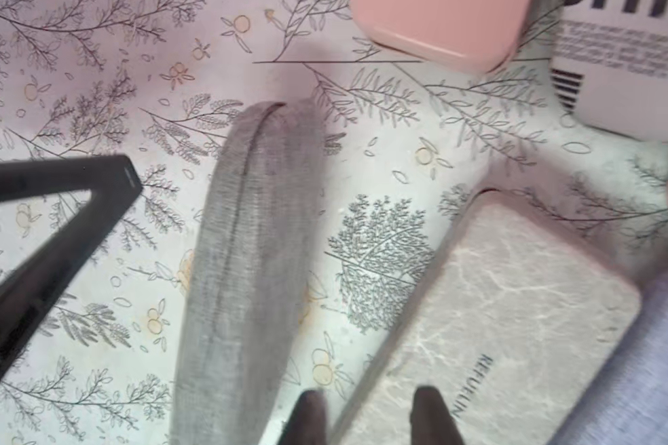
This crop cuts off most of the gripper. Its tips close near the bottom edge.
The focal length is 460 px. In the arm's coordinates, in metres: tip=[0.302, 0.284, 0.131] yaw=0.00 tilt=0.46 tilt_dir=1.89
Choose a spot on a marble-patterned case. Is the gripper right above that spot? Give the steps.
Marble-patterned case: at (485, 323)
Spot straight below the gripper: (410, 270)
Error right in the picture ≈ 0.031 m
Error up in the picture ≈ -0.010 m
Picture right, in the arm's axes = (cos(yaw), sin(yaw)) = (cos(0.00), sin(0.00)) = (1.000, 0.000)
Picture up, in the arm's axes = (-sin(yaw), cos(yaw)) = (0.000, 1.000)
Move = error right * picture right + error up * picture up = 0.031 * (1.000, 0.000) + (-0.010) * (0.000, 1.000) = (0.031, -0.010) m
Goal = tip + move = (0.302, 0.284) + (0.031, -0.010) = (0.333, 0.274) m
Length of the move = sqrt(0.031^2 + (-0.010)^2) = 0.033 m
Lined up (within 0.02 m)? 0.033 >= 0.02, so no
